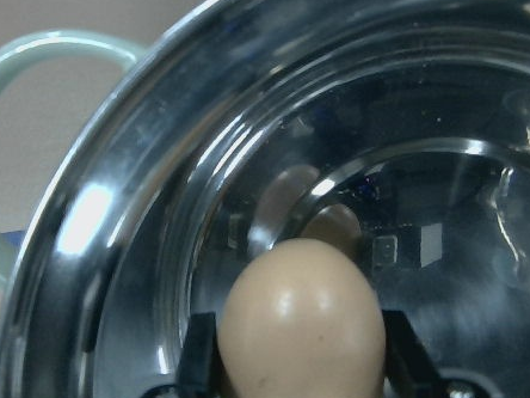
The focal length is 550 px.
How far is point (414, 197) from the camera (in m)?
0.201
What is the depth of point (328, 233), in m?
0.199
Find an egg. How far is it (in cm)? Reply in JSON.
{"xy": [301, 329], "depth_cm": 13.3}
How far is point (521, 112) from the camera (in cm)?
17.9
